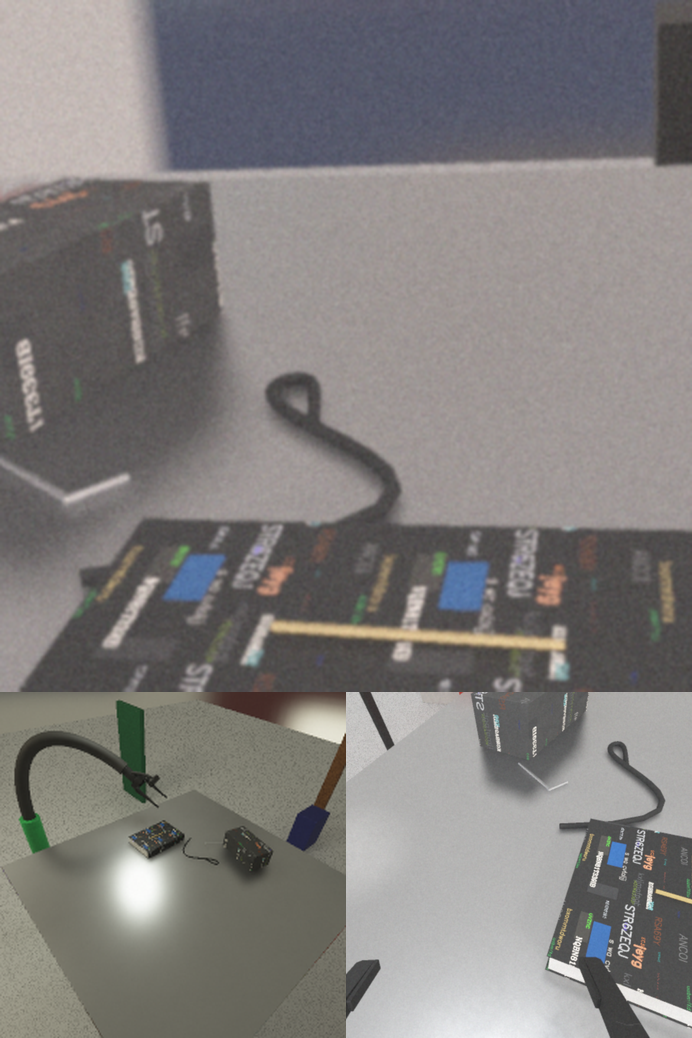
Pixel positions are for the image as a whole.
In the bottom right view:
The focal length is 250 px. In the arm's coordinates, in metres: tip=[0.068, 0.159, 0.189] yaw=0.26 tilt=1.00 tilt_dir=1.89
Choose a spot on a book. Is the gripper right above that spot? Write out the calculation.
Book: at (651, 928)
Where the gripper would land if lowered straight down: (505, 1005)
Gap right in the picture ≈ 0.102 m
Gap up in the picture ≈ 0.038 m
Picture right, in the arm's axes = (cos(yaw), sin(yaw)) = (cos(0.26), sin(0.26)) = (0.966, 0.257)
Picture up, in the arm's axes = (-sin(yaw), cos(yaw)) = (-0.257, 0.966)
Move = gap right × picture right + gap up × picture up = 0.102 × (0.966, 0.257) + 0.038 × (-0.257, 0.966) = (0.089, 0.063) m
Target = tip + move = (0.068, 0.159) + (0.089, 0.063) = (0.157, 0.222) m
Length of the move = √(0.089² + 0.063²) = 0.109 m
Lined up (within 0.02 m)? 0.109 ≥ 0.02, so no
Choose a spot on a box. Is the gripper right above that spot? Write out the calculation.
Box: at (524, 718)
Where the gripper would land if lowered straight down: (505, 1005)
Gap right in the picture ≈ 0.033 m
Gap up in the picture ≈ 0.320 m
Picture right, in the arm's axes = (cos(yaw), sin(yaw)) = (cos(0.26), sin(0.26)) = (0.966, 0.257)
Picture up, in the arm's axes = (-sin(yaw), cos(yaw)) = (-0.257, 0.966)
Move = gap right × picture right + gap up × picture up = 0.033 × (0.966, 0.257) + 0.320 × (-0.257, 0.966) = (-0.050, 0.318) m
Target = tip + move = (0.068, 0.159) + (-0.050, 0.318) = (0.018, 0.477) m
Length of the move = √((-0.050)² + 0.318²) = 0.322 m
Lined up (within 0.02 m)? 0.322 ≥ 0.02, so no
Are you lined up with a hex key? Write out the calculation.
Hex key: at (541, 781)
Where the gripper would land if lowered straight down: (505, 1005)
Gap right in the picture ≈ 0.050 m
Gap up in the picture ≈ 0.257 m
Picture right, in the arm's axes = (cos(yaw), sin(yaw)) = (cos(0.26), sin(0.26)) = (0.966, 0.257)
Picture up, in the arm's axes = (-sin(yaw), cos(yaw)) = (-0.257, 0.966)
Move = gap right × picture right + gap up × picture up = 0.050 × (0.966, 0.257) + 0.257 × (-0.257, 0.966) = (-0.018, 0.261) m
Target = tip + move = (0.068, 0.159) + (-0.018, 0.261) = (0.050, 0.420) m
Length of the move = √((-0.018)² + 0.261²) = 0.262 m
Lined up (within 0.02 m)? 0.262 ≥ 0.02, so no
